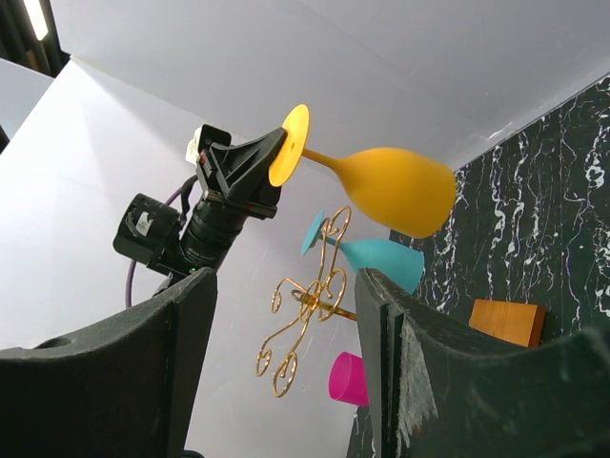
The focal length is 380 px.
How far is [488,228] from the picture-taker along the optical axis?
69.7 centimetres

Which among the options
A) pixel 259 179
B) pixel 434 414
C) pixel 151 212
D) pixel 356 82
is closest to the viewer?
pixel 434 414

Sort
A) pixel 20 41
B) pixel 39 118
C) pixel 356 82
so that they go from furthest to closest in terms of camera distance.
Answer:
pixel 20 41
pixel 39 118
pixel 356 82

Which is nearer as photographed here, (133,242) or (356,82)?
(133,242)

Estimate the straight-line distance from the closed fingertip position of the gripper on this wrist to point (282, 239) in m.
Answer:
0.825

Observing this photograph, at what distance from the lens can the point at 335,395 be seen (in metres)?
0.642

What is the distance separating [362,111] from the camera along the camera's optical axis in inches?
33.08

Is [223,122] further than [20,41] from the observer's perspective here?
No

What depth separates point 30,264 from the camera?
2.487 ft

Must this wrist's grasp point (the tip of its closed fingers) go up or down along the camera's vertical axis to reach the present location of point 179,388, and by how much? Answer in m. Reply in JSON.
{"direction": "down", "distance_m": 0.026}

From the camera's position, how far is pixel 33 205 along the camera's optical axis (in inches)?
31.08

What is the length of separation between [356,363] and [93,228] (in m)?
0.627

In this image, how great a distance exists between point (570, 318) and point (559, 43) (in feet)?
1.414

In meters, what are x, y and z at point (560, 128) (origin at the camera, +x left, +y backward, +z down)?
(-0.432, -0.627, -0.176)

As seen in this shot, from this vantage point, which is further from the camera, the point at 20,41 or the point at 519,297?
the point at 20,41

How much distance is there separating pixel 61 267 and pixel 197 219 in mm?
546

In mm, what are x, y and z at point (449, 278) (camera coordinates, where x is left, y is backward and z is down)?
(-287, -746, 91)

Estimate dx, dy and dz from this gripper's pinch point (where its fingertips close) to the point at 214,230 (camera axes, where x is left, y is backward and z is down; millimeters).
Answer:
(90, -258, -19)

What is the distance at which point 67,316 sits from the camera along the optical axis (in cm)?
75.6

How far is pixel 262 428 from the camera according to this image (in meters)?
0.822

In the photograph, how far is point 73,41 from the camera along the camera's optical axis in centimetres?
85.9

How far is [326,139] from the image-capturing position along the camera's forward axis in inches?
37.48

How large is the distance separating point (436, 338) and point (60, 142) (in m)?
0.992

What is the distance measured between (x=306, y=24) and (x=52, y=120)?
0.618m

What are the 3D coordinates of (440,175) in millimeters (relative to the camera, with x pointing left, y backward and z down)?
(-129, -356, -55)

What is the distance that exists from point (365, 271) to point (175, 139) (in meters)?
0.919

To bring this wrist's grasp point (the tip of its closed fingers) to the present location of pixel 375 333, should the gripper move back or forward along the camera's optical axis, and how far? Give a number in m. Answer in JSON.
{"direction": "back", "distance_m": 0.035}
